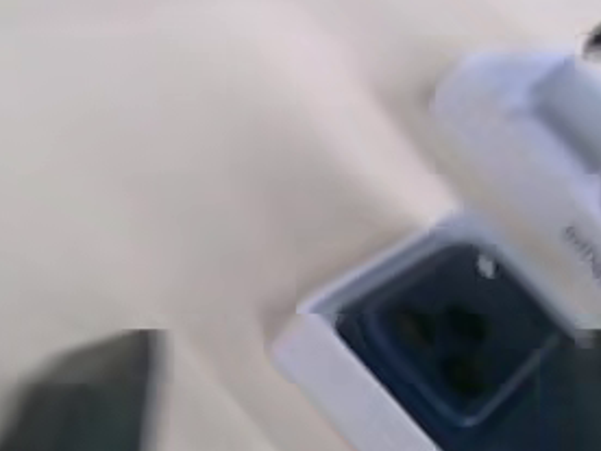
the surface at (423, 144) behind the surface at (338, 194) (depth): 4.5 cm
farther from lens, the surface at (508, 129) or the surface at (410, 417): the surface at (508, 129)
camera-to-surface at (501, 68) distance: 35.1 cm
the surface at (538, 105) range from camera: 37.0 cm
the surface at (303, 142) depth estimate: 27.4 cm
dist the surface at (423, 144) to the surface at (508, 129): 3.4 cm
distance from the surface at (303, 142) to the surface at (501, 68): 11.7 cm
